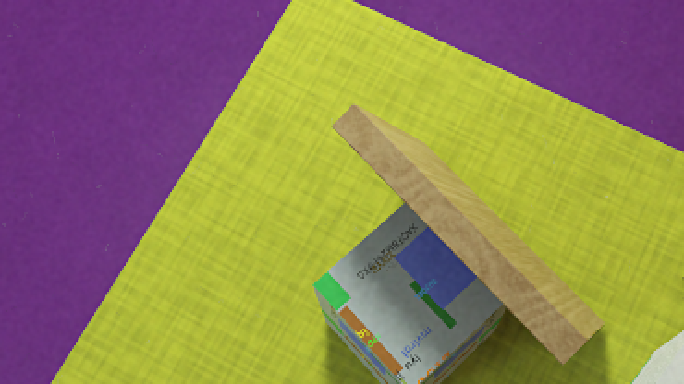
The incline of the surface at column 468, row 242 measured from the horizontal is 19°.
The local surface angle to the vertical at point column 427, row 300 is 90°.
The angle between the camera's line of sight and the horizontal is 72°.
